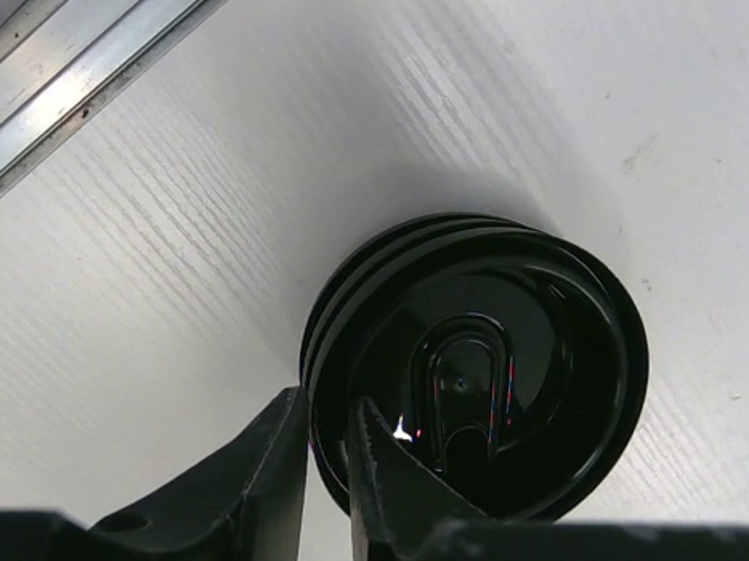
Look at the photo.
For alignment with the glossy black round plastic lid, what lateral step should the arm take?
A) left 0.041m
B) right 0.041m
B
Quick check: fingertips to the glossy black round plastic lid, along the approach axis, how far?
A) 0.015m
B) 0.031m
A
